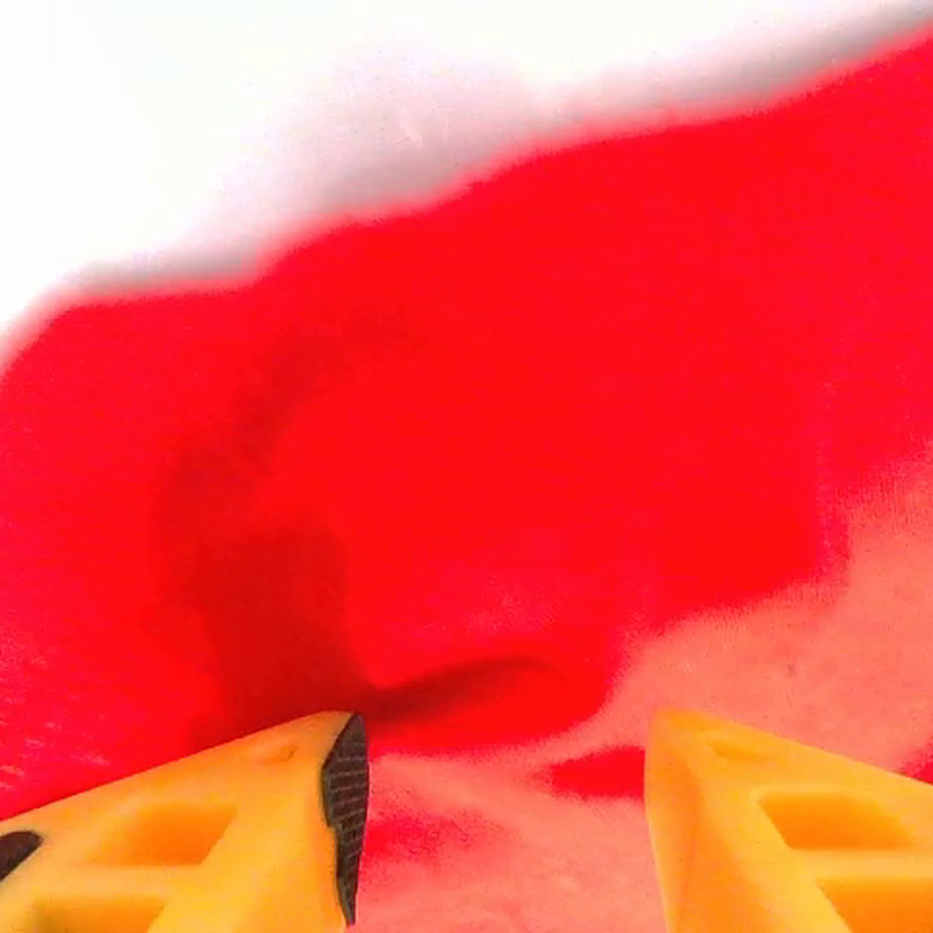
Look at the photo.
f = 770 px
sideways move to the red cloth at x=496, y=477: left: 0.1 cm
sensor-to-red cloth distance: 8.3 cm
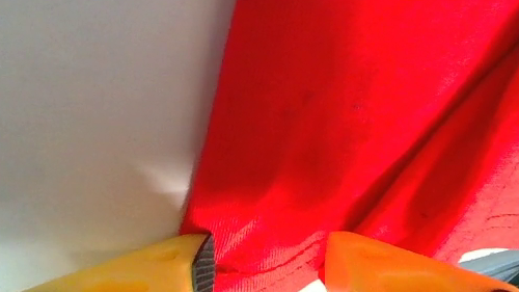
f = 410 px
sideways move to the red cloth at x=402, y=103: right: 3.0 cm
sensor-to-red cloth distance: 8.9 cm
